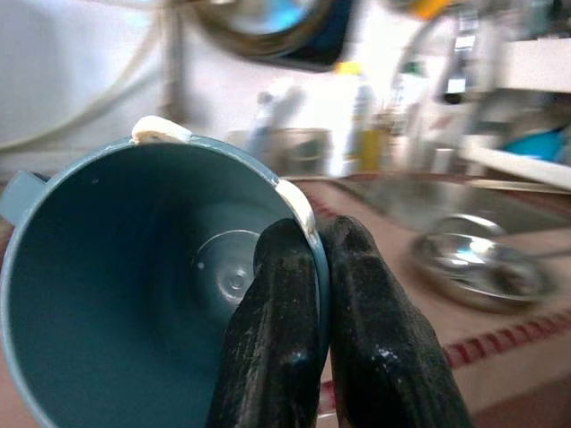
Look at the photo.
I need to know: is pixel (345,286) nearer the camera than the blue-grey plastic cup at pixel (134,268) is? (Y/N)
Y

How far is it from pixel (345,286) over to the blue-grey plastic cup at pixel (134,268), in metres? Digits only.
0.089

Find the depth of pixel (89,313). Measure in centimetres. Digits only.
10.5

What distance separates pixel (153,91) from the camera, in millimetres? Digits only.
633

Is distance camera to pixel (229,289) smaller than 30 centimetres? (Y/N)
Y

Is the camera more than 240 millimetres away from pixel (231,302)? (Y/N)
N

